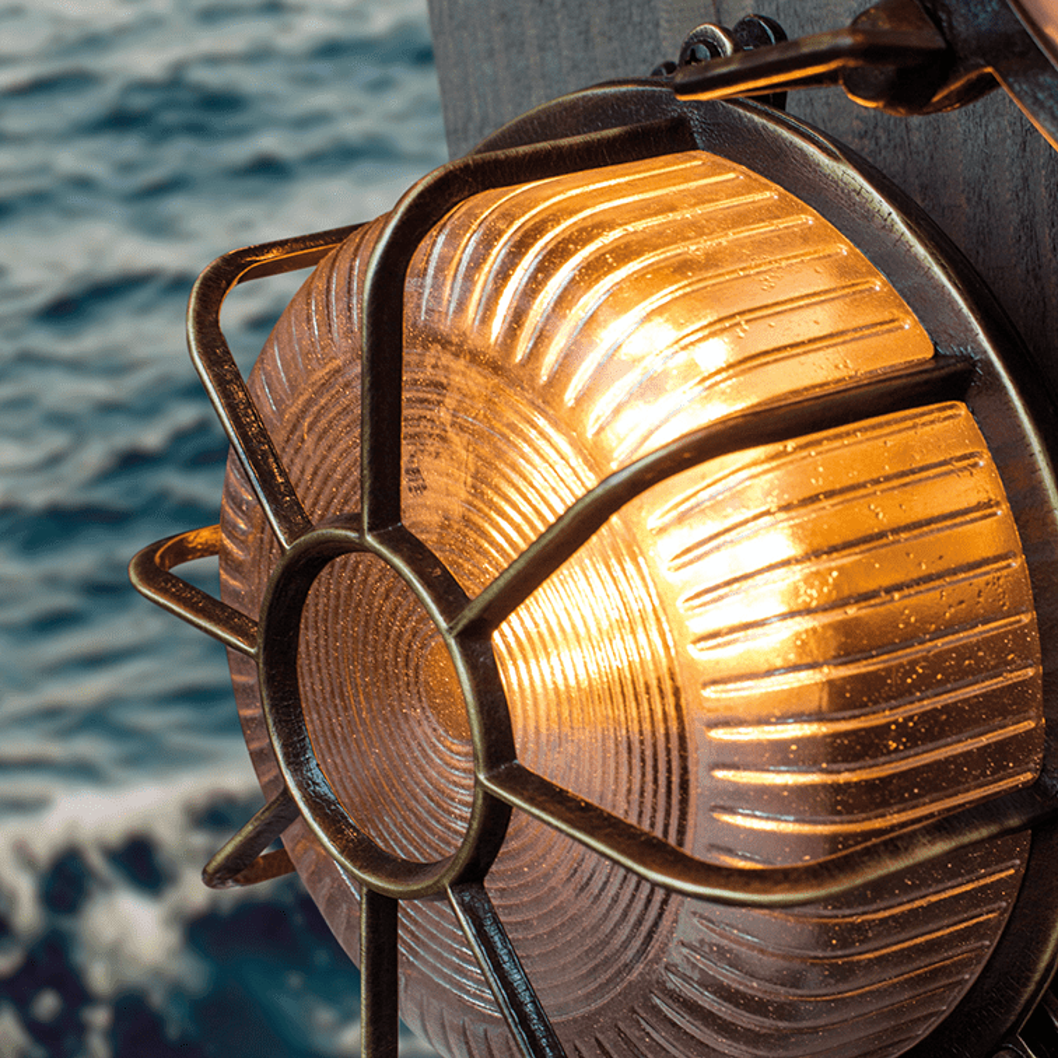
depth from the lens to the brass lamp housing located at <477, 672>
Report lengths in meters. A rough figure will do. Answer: 0.37 meters
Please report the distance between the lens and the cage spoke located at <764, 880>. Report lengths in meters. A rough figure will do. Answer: 0.35 meters
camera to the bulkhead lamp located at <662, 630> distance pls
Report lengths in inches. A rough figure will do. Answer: 15 inches
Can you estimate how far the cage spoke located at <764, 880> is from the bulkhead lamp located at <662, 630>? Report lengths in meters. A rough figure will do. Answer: 0.05 meters
